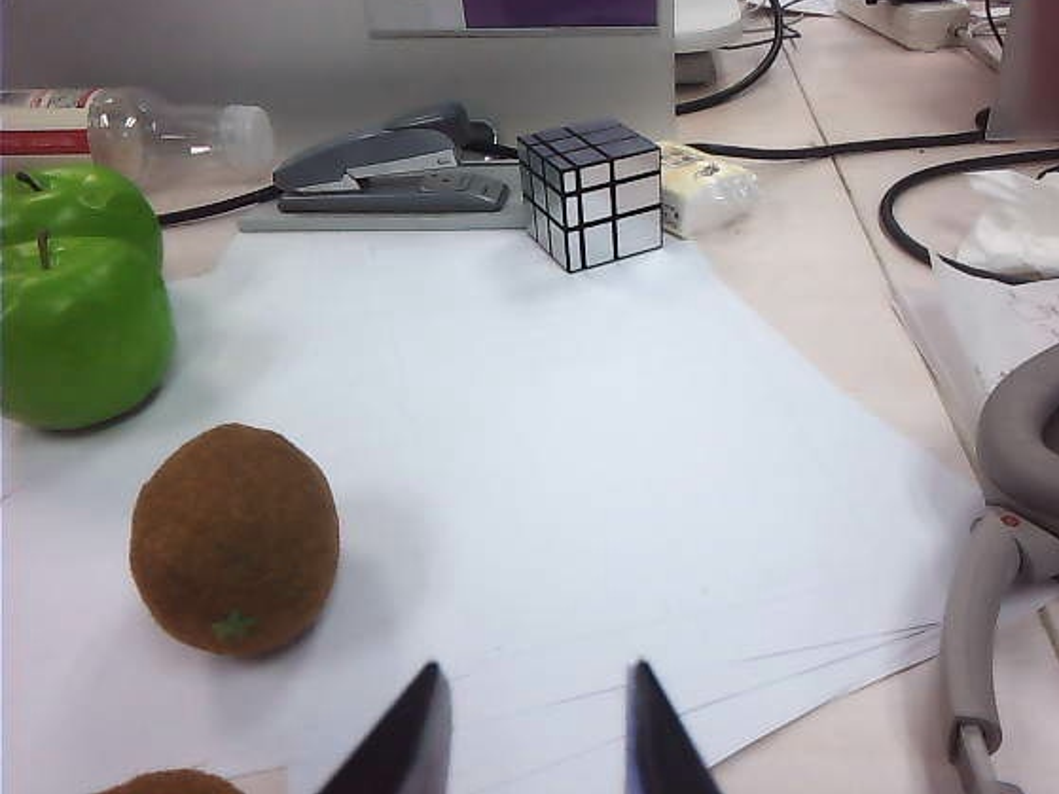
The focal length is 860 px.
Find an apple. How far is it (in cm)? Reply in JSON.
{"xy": [86, 321], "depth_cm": 32.9}
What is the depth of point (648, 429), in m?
0.342
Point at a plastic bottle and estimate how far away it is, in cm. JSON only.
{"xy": [161, 143], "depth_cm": 55.3}
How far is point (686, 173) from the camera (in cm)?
48.3
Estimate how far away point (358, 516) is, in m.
0.309
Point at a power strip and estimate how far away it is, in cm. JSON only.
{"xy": [919, 27], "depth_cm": 75.6}
